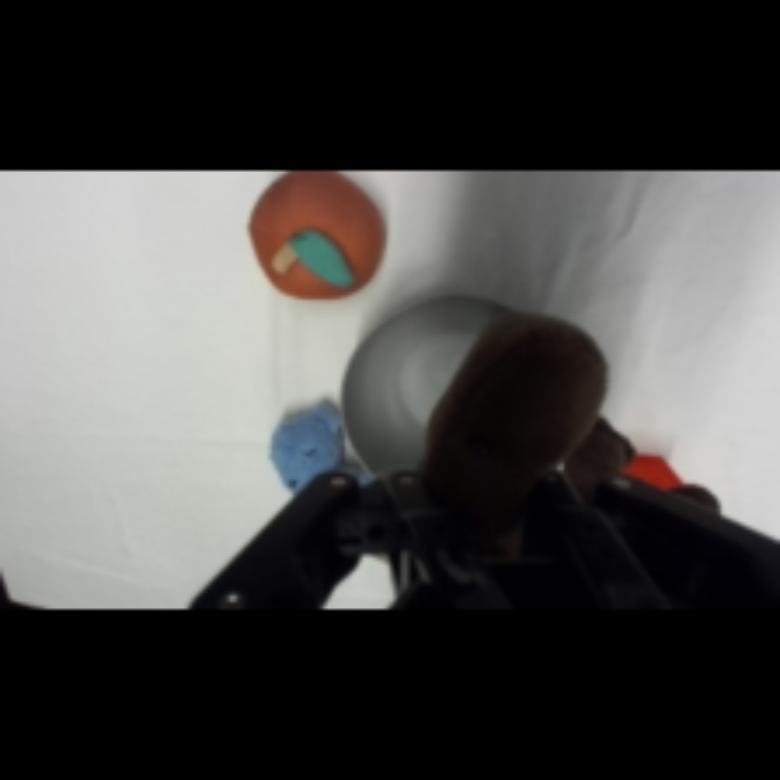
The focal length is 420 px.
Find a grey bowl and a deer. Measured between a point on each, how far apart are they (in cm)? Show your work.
Grey bowl: pixel (398, 374), depth ≈ 36.6 cm
Deer: pixel (517, 416), depth ≈ 10.6 cm
Offset in the image plane ≈ 3.5 cm
Depth offset = 36.6 - 10.6 = 26.0 cm
Total distance = √(offset in the image plane² + depth offset²) = √(3.5² + 26.0²) = 26.2 cm
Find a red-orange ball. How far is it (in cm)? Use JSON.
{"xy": [315, 235], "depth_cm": 27.8}
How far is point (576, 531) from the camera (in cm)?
9.1
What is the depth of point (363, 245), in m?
0.293
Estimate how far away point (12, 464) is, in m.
0.493
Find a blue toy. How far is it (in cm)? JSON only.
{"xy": [308, 443], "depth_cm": 36.9}
